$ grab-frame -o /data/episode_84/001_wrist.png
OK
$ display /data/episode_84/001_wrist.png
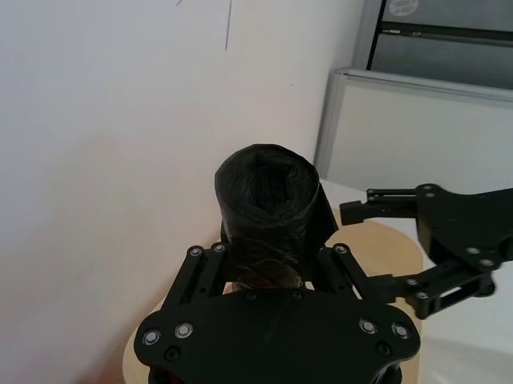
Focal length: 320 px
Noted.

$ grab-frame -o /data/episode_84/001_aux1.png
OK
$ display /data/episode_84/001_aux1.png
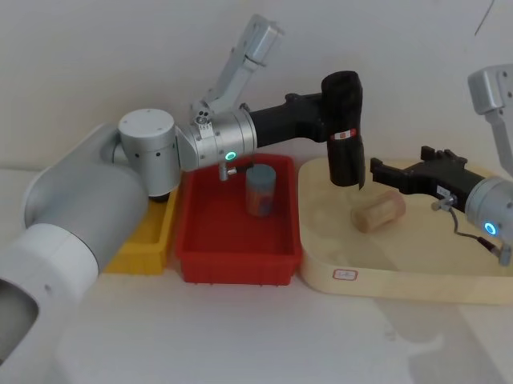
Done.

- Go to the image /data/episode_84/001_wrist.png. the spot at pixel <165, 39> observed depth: 24.3 cm
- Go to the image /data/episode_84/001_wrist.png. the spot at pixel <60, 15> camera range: 16.9 cm
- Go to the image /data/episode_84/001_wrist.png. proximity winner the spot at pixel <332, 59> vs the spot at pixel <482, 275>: the spot at pixel <482, 275>
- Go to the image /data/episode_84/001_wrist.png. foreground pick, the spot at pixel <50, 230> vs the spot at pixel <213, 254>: the spot at pixel <213, 254>
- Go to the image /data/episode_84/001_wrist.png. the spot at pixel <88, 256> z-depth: 24.6 cm
